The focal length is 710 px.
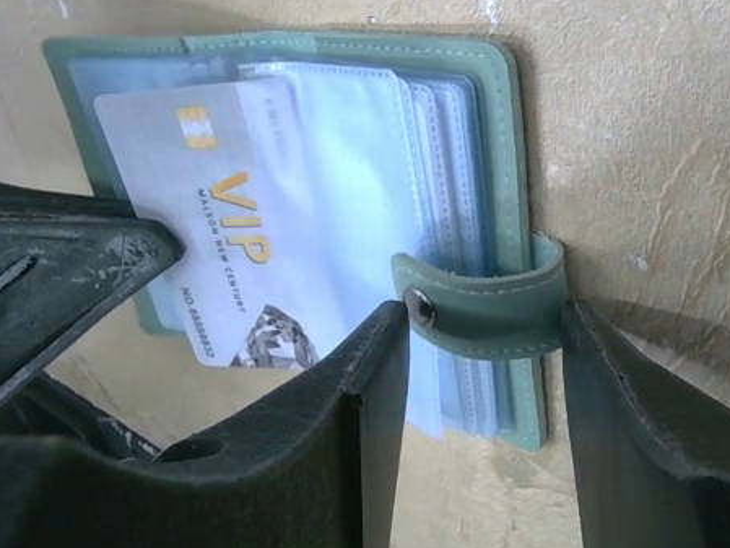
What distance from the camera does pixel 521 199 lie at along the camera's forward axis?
0.470 feet

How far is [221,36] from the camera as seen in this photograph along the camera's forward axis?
0.191 meters

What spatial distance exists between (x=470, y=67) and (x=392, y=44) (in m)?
0.023

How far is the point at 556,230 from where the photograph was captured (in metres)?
0.146

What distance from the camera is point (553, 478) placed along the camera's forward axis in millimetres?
184

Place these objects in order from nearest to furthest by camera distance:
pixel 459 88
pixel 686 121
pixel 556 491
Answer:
pixel 686 121, pixel 459 88, pixel 556 491

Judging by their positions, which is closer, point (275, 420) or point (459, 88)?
point (275, 420)

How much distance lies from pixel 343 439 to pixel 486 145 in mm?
78

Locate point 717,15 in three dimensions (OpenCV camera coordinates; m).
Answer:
(0.056, -0.041, 0.103)

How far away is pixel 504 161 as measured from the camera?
0.462 ft

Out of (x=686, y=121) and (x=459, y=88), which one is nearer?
(x=686, y=121)

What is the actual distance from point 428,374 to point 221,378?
5.90 inches

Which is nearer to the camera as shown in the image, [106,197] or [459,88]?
[459,88]

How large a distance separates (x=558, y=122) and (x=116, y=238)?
124 millimetres

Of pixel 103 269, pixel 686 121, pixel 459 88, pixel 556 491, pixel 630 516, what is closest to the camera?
pixel 630 516

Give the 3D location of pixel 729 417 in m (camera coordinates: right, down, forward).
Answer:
(0.044, 0.017, 0.080)

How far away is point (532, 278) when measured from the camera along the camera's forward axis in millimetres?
143

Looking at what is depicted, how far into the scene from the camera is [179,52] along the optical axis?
196 millimetres

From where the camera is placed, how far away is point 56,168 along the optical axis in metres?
0.335

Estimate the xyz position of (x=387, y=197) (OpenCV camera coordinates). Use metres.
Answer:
(0.006, -0.017, 0.162)

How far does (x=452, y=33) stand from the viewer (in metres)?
0.143

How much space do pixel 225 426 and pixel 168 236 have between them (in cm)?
12.6

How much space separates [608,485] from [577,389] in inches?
1.22
